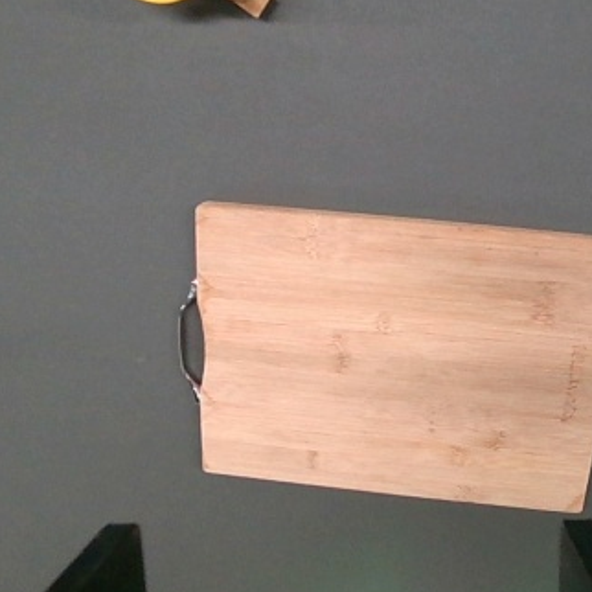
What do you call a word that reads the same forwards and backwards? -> A word that reads the same in both directions is called a palindrome.
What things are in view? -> A wooden cutting board with a metal handle, dark gripper tips, a partly visible yellow item and a small brown piece, on a plain surface.
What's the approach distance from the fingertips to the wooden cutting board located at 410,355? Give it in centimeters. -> It's 40.6 cm.
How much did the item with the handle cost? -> Can't tell from the photo.
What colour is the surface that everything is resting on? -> The surface is dark grey.
